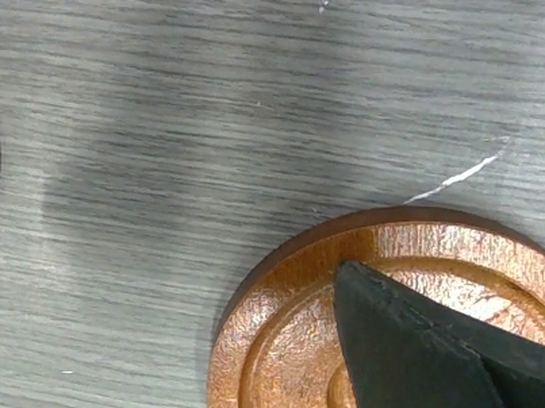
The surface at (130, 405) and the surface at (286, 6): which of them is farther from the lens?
the surface at (130, 405)
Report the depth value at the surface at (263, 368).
approximately 16.4 centimetres
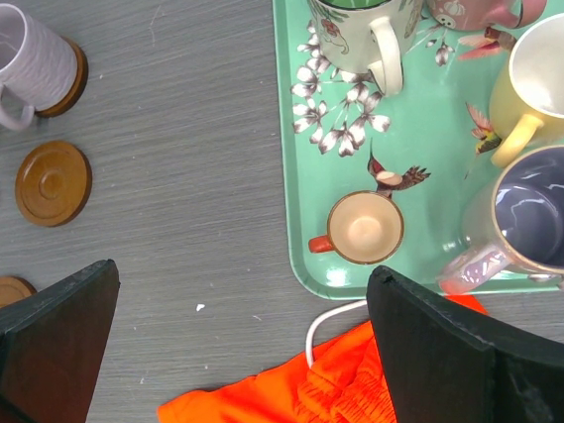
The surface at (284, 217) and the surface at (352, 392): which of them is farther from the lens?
the surface at (284, 217)
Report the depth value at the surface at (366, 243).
approximately 37.8 centimetres
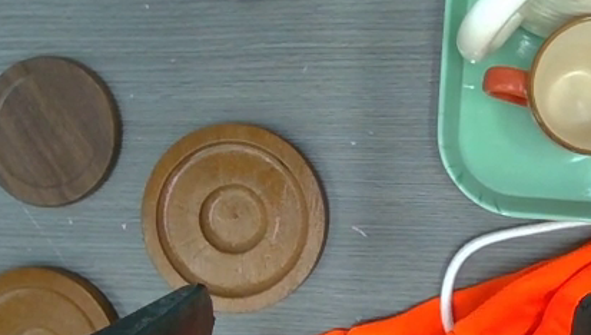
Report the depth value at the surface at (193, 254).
approximately 37.4 centimetres
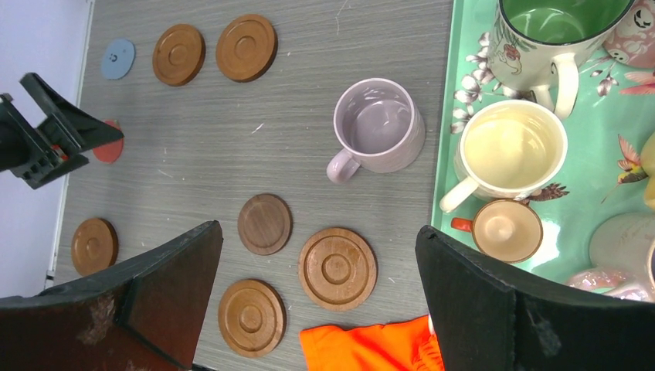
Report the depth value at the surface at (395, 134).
approximately 44.1 centimetres
